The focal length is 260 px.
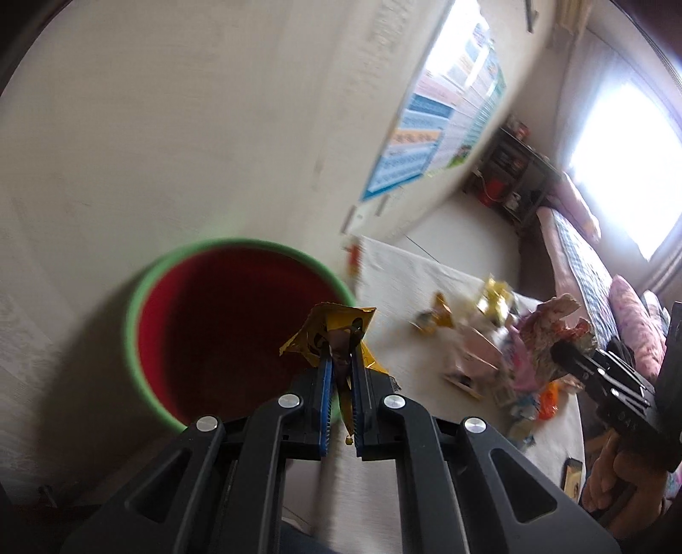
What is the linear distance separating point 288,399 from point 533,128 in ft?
9.16

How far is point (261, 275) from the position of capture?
329 millimetres

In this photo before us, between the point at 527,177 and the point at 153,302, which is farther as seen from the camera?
the point at 527,177

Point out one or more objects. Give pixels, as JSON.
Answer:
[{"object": "yellow wrapper", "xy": [328, 328]}]

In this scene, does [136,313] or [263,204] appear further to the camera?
[263,204]

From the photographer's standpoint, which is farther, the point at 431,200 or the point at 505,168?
the point at 505,168

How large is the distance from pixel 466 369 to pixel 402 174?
0.58 meters

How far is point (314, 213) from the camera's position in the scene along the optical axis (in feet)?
1.54

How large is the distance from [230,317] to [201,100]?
0.992 ft

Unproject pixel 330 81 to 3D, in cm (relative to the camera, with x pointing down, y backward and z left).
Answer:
(-25.2, -24.8, 1.4)

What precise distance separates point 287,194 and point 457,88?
1.936 ft

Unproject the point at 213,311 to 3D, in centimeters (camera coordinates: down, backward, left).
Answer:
(3.6, -34.9, 18.6)

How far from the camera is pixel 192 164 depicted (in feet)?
0.67

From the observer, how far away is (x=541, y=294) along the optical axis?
1.02 m

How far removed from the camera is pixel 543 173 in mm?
1696

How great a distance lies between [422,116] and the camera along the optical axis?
50.8 cm

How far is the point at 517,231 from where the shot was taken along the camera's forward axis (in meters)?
1.95

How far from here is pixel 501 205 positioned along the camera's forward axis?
6.529 ft
